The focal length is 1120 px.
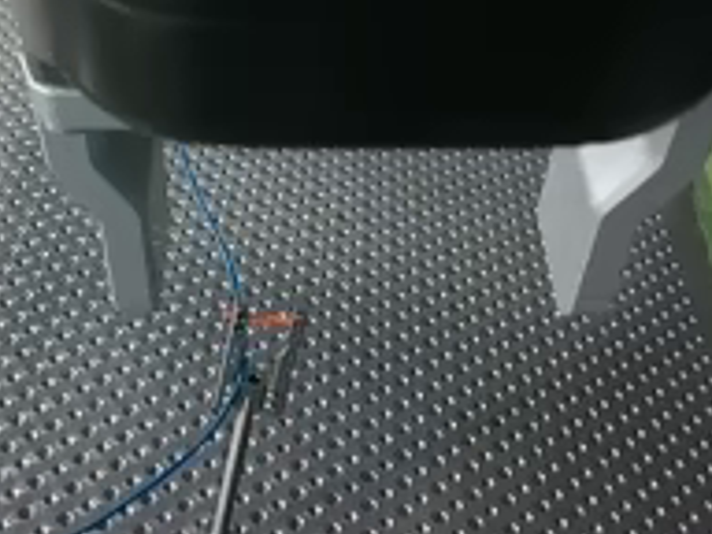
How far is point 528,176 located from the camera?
0.916 m

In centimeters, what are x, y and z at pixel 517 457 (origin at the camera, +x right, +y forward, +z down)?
(9.5, 67.8, 11.3)

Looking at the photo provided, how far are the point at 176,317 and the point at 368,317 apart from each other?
5.05 inches

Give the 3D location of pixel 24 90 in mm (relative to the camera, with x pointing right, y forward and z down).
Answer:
(-259, 863, -138)

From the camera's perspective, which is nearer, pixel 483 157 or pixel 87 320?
pixel 87 320

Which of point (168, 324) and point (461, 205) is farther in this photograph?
point (461, 205)

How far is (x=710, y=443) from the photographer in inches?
28.55

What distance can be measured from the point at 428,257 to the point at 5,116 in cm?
33.4

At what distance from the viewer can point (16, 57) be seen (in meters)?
0.898

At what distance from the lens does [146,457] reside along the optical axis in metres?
0.617

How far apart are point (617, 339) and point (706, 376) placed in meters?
0.061

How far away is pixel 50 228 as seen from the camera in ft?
2.447

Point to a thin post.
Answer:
[235,446]

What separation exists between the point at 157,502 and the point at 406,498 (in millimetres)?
139

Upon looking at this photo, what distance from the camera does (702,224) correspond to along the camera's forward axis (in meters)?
0.916

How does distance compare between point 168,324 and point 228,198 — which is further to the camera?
point 228,198

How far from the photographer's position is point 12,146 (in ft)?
2.647

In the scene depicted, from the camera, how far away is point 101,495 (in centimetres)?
59.2
